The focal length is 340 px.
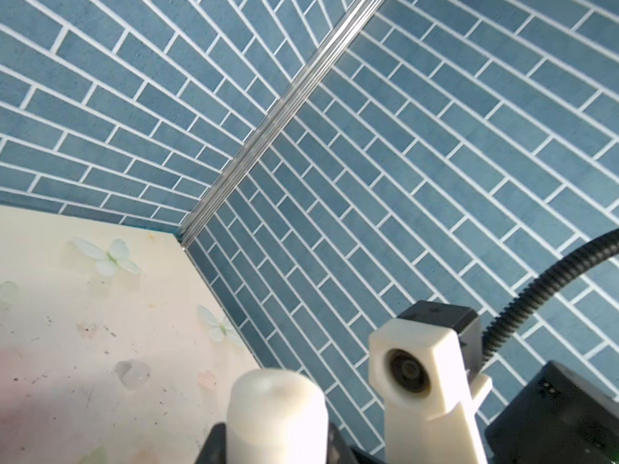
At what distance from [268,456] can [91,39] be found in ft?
1.711

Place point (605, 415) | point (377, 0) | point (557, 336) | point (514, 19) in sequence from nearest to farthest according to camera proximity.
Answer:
point (605, 415) → point (557, 336) → point (514, 19) → point (377, 0)

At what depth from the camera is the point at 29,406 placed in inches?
11.77

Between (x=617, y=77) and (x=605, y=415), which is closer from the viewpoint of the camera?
(x=605, y=415)

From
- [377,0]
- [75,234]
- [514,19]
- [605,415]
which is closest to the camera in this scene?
[605,415]

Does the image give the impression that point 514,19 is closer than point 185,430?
No

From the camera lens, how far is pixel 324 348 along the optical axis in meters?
0.678

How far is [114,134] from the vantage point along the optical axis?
1.708ft

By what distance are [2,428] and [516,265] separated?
0.696 metres

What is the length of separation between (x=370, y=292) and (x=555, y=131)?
1.257 ft

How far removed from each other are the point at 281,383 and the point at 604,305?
2.105 feet

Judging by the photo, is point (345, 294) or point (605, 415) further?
point (345, 294)

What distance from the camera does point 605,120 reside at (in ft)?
1.875

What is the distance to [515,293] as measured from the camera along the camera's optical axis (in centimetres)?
58.1

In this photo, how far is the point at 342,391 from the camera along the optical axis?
65.6 centimetres

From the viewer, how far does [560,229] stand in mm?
572

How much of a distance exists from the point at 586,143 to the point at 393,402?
1.971 feet

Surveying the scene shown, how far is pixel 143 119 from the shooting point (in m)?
0.543

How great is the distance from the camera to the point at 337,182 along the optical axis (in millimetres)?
708

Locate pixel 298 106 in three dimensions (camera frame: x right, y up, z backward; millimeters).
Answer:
(-30, 257, -758)

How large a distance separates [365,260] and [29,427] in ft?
1.794

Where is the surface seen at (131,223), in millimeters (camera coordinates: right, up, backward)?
(-389, 15, -690)

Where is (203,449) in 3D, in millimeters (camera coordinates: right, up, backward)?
(-26, -49, -77)
